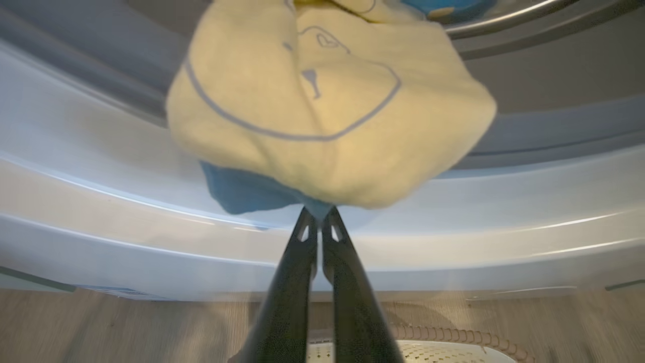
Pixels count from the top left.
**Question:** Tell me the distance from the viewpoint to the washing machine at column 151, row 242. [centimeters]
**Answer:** 13.3 cm.

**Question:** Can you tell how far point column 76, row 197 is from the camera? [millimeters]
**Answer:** 115 mm.

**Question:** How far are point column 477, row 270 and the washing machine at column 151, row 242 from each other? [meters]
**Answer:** 0.199 m.

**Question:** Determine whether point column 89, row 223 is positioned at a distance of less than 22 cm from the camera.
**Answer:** Yes.

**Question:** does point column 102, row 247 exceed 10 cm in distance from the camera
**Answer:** Yes.

